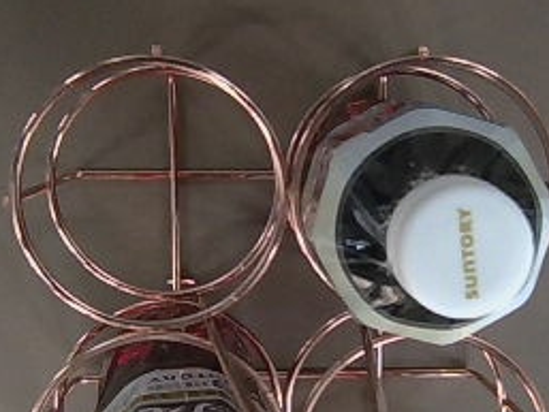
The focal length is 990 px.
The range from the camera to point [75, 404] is 433 mm.
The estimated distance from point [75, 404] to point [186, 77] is 150 mm.
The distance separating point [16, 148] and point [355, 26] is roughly 151 mm.
